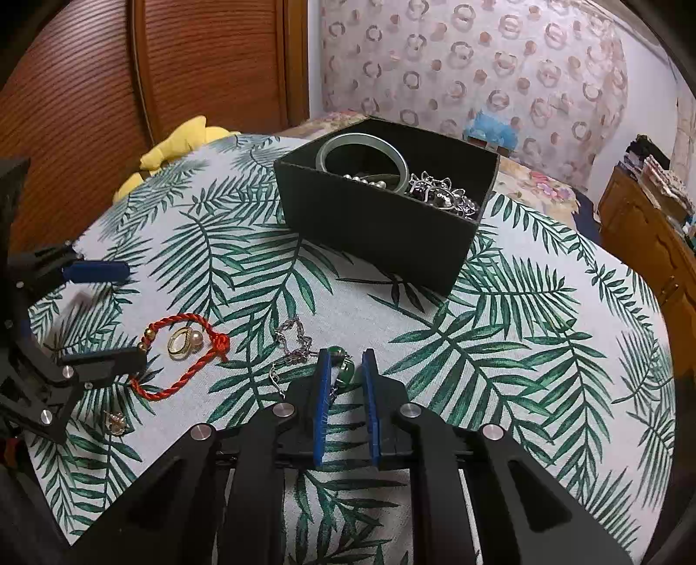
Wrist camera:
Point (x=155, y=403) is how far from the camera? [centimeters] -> 11.1
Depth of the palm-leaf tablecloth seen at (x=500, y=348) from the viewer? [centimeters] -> 13.3
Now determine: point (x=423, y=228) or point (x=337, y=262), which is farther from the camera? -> point (x=337, y=262)
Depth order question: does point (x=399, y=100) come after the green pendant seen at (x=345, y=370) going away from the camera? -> Yes
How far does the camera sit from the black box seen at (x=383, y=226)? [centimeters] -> 14.3
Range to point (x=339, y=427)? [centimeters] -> 11.1
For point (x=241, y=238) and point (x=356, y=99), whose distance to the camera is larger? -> point (x=356, y=99)
